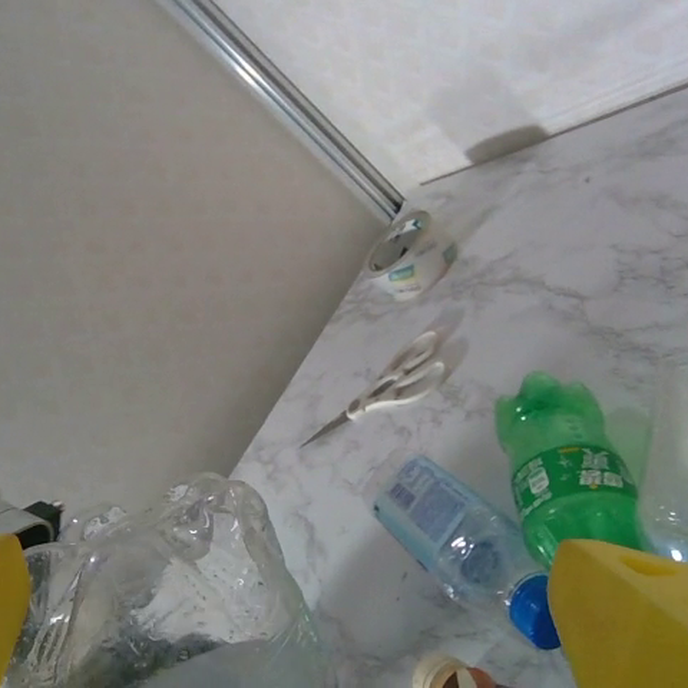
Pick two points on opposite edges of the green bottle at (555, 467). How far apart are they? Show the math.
Physical span ~ 5.4 cm
Opposite edges: (512, 479), (614, 452)
Apparent span = sqrt((614 - 512)**2 + (479 - 452)**2) = 106 px
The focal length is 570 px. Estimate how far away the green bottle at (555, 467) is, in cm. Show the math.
Depth = focal length * physical span / apparent span = 570 * 5.4 / 106 = 29.0 cm
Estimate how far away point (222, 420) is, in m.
0.803
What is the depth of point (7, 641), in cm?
8.9
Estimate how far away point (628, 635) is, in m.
0.074
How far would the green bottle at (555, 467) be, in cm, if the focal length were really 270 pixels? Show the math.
Depth = focal length * physical span / apparent span = 270 * 5.4 / 106 = 13.8 cm
